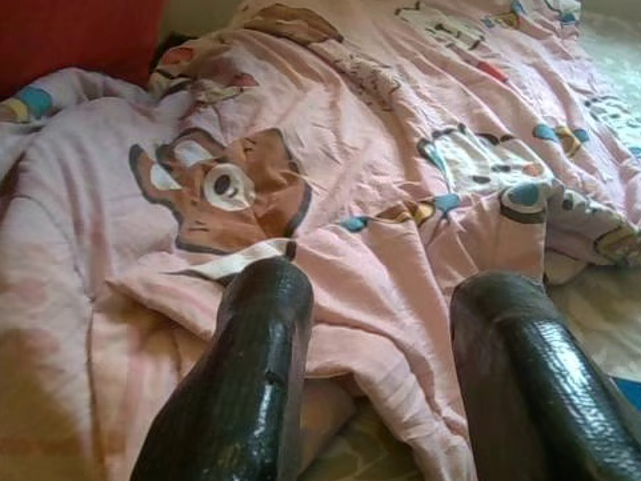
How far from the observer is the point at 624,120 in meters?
0.881

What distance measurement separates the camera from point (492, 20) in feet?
3.778

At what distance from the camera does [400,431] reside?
1.009 ft

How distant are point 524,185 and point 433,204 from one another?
0.293 feet

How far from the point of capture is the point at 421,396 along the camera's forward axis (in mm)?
336

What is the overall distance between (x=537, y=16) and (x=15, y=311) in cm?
120.8

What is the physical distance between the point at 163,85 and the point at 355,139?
1.161 ft

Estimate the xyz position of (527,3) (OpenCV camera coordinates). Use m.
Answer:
(0.463, -0.531, 1.201)

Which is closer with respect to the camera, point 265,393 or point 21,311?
point 265,393

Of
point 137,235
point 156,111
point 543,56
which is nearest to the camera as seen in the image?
point 137,235

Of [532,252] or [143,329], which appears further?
[532,252]

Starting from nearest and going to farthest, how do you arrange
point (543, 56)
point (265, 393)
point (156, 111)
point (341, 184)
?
point (265, 393) → point (341, 184) → point (156, 111) → point (543, 56)

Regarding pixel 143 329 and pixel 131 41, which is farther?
pixel 131 41

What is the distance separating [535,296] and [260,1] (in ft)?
3.509

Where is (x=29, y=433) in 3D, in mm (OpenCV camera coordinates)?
(-159, 106, 295)

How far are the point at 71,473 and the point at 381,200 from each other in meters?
0.383

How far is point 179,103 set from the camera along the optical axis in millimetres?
707

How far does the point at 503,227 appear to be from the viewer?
1.517 ft

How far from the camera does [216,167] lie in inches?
22.06

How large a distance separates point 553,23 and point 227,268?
3.572 feet

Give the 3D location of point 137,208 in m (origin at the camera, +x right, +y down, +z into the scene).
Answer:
(-0.152, -0.026, 0.455)

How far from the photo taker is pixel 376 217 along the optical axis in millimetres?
522

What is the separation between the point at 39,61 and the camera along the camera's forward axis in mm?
543
